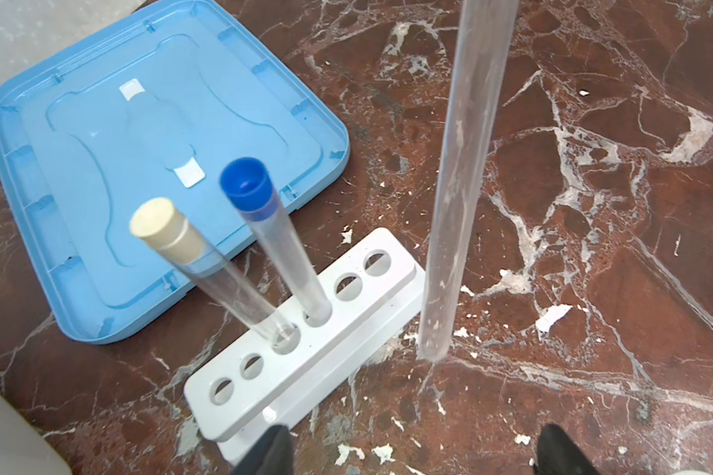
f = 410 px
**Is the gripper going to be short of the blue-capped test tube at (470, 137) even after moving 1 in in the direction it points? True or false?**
true

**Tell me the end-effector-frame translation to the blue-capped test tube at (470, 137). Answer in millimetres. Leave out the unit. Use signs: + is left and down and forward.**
(-19, -51, 61)

